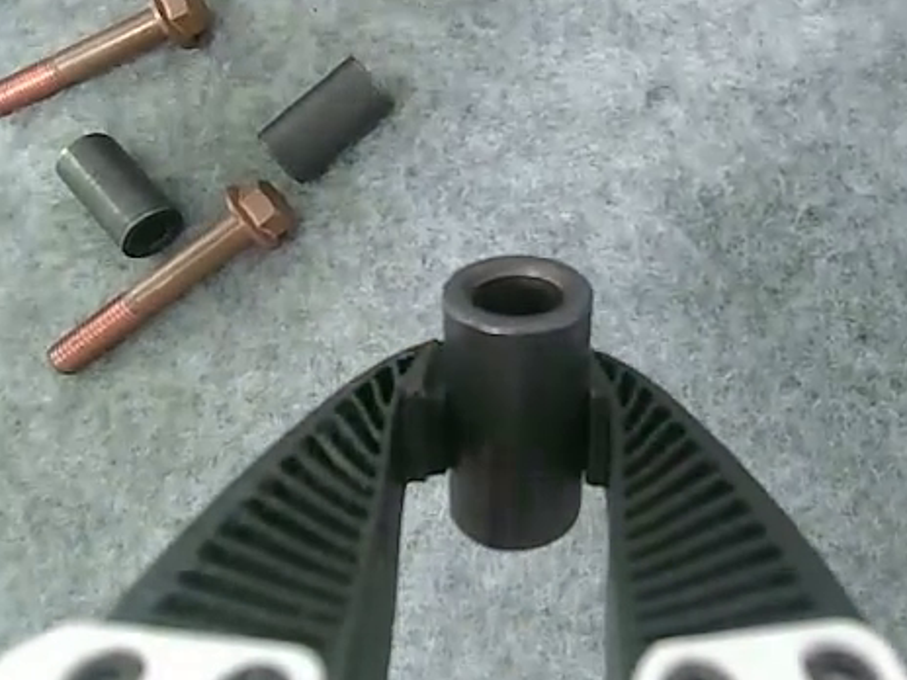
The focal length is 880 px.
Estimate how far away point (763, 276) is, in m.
0.223
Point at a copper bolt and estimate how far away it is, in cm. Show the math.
Location: (262, 217)
Edge pixels: (60, 338), (281, 198)
Size in the image = √((281 − 60)² + (338 − 198)²) = 262 px
True size ≈ 7.1 cm
Distance from the camera = focal length × true size ÷ size in the image = 880 × 7.1 ÷ 262 = 23.8 cm
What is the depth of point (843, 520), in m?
0.204
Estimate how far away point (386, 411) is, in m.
0.110
